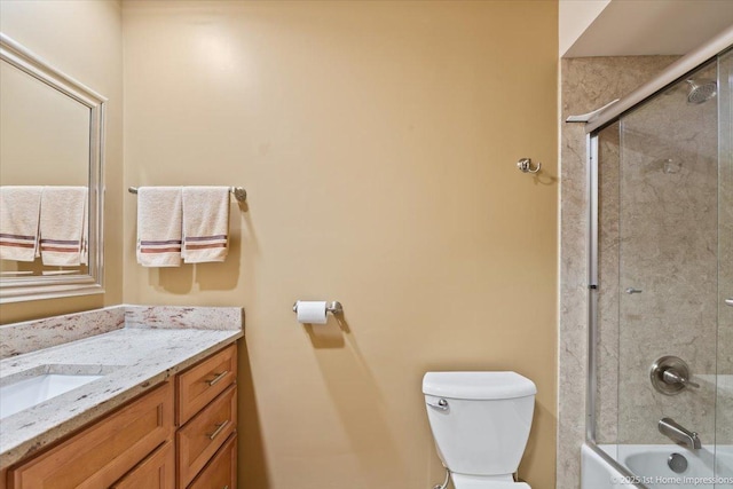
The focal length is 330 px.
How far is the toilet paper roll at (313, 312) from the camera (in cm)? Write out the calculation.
Edge pixels: (296, 312), (327, 312)
Physical span ~ 13.5 cm
Apparent span = 327 - 296 = 31 px
Distance = focal length * physical span / apparent span = 330 * 13.5 / 31 = 143.7 cm
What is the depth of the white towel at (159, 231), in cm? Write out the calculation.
Edge pixels: (159, 186), (158, 267)
Physical span ~ 35.5 cm
Apparent span = sqrt((159 - 158)**2 + (267 - 186)**2) = 81 px
Distance = focal length * physical span / apparent span = 330 * 35.5 / 81 = 144.6 cm
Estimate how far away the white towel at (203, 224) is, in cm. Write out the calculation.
Edge pixels: (205, 186), (205, 262)
Physical span ~ 33.6 cm
Apparent span = 262 - 186 = 76 px
Distance = focal length * physical span / apparent span = 330 * 33.6 / 76 = 145.9 cm
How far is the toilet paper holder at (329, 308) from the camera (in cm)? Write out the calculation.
Edge pixels: (292, 307), (342, 307)
Physical span ~ 22.0 cm
Apparent span = 342 - 292 = 50 px
Distance = focal length * physical span / apparent span = 330 * 22.0 / 50 = 145.2 cm
